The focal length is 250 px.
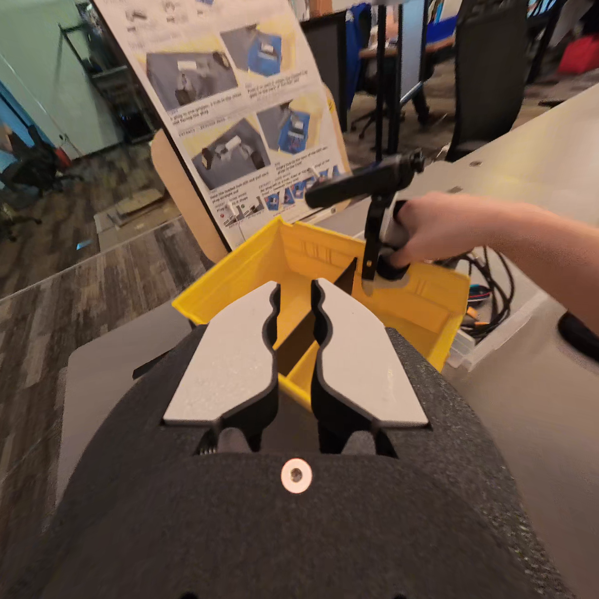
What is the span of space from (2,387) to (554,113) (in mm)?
3153

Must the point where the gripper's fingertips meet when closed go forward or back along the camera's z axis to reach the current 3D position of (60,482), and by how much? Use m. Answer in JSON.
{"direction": "forward", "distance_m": 0.253}

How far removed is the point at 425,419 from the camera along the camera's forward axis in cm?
6.4

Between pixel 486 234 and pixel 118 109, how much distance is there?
23.357 ft

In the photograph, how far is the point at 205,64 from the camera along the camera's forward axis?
38.8cm

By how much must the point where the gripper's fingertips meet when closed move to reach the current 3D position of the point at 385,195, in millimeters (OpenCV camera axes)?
(92, -101, 120)

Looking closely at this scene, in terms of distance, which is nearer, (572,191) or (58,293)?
(572,191)

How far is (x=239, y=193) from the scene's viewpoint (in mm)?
449

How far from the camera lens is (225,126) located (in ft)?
1.35

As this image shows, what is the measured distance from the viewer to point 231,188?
1.448 ft

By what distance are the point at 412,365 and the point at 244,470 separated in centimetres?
5.7

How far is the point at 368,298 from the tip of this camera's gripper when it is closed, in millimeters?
266

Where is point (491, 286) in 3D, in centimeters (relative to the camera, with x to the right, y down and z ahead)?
(35.7, -2.4, 46.7)

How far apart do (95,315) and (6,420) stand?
2.343 feet

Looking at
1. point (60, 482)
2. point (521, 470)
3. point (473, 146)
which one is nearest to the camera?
point (521, 470)

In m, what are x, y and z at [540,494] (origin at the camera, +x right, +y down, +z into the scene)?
(0.280, 0.226, 0.292)

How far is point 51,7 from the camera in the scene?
412.2 centimetres

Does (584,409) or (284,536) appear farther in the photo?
(584,409)

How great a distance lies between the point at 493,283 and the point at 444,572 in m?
0.54

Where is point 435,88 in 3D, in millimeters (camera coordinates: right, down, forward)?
(1993, -3086, 3669)

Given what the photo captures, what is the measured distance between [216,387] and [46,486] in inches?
67.21

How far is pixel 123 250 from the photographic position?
239.1 cm

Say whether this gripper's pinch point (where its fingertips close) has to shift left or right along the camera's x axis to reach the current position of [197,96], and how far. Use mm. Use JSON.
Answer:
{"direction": "left", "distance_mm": 156}

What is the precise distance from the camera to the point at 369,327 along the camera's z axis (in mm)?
94

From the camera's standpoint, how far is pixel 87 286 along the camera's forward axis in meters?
2.11

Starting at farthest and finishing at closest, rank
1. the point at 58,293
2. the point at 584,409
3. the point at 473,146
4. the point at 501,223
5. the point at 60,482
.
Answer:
the point at 58,293, the point at 473,146, the point at 60,482, the point at 584,409, the point at 501,223

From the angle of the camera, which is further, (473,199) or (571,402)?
(571,402)
